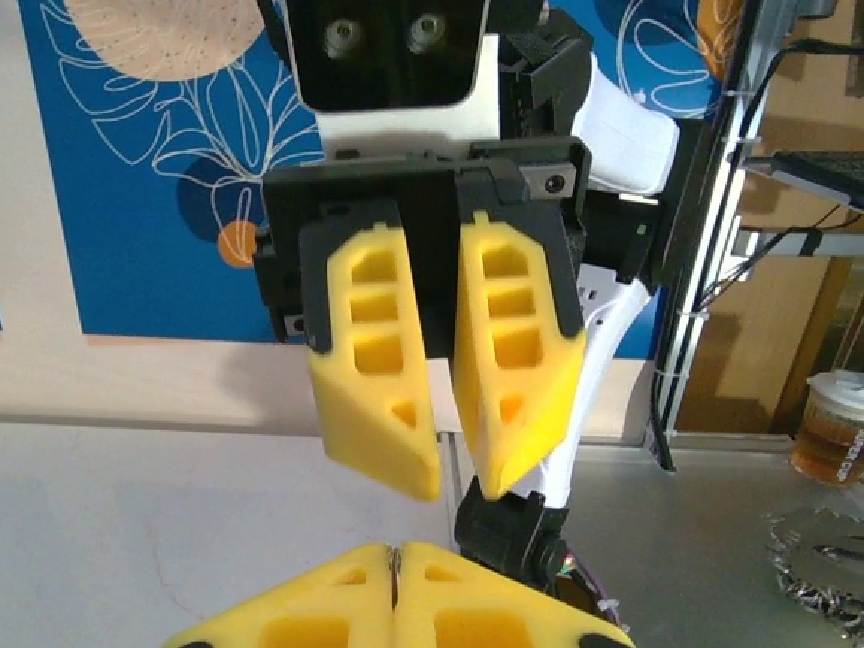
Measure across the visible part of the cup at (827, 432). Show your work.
Real span ~ 14.2 cm
Edges: (827, 372), (827, 483)
Span in pixels = 483 - 372 = 111 px
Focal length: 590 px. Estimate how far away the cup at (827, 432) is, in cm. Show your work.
Depth = focal length * real span / span in pixels = 590 * 14.2 / 111 = 75.5 cm
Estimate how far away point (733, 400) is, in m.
1.026
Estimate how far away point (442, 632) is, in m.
0.071
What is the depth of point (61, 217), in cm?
73.1
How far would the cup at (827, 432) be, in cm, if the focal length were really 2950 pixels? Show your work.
Depth = focal length * real span / span in pixels = 2950 * 14.2 / 111 = 377.4 cm
